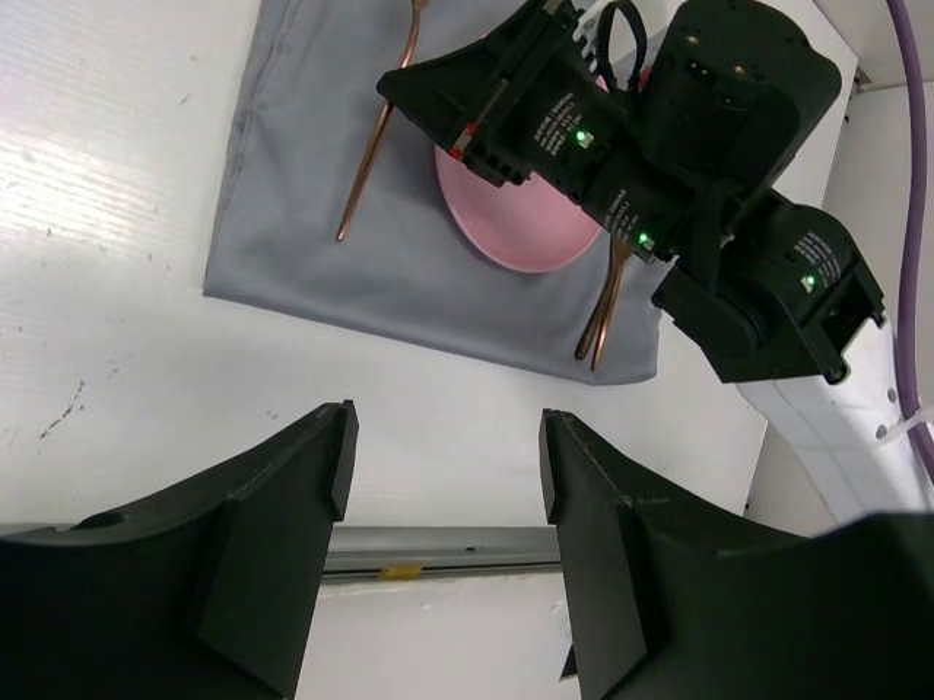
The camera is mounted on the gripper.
> How close are the fingertips to the copper fork at pixel x=377, y=142, distance-wise? Report lengths in millimeters. Answer in a sentence.
The gap from the gripper tips to the copper fork at pixel x=377, y=142 is around 323 millimetres.
